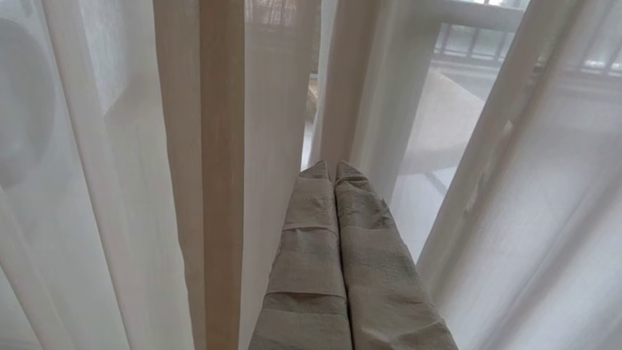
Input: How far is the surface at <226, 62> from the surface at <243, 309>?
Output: 23.9 centimetres
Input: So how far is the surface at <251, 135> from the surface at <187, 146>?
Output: 4.8 centimetres
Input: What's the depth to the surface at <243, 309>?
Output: 42.7 centimetres
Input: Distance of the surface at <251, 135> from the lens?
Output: 34.1 centimetres
